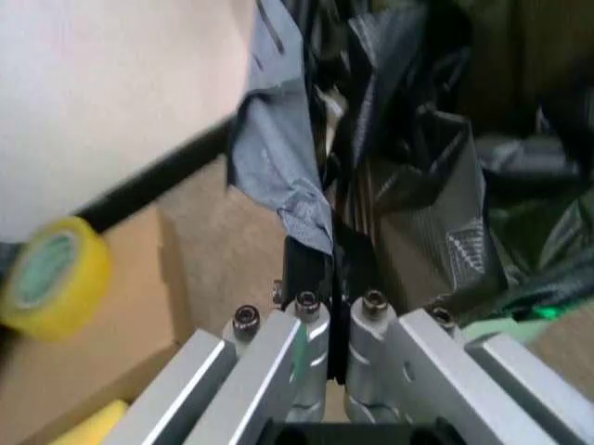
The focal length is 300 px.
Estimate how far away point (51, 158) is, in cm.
44.3
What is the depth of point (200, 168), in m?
0.55
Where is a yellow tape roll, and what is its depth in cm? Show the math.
Pixel: (57, 283)
Endpoints: (17, 258), (99, 299)
Apparent size = sqrt((99 - 17)^2 + (299 - 258)^2) = 92 px
Real size: about 11.8 cm
Depth = focal length * real size / apparent size = 300 * 11.8 / 92 = 38.5 cm
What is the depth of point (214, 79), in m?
0.48
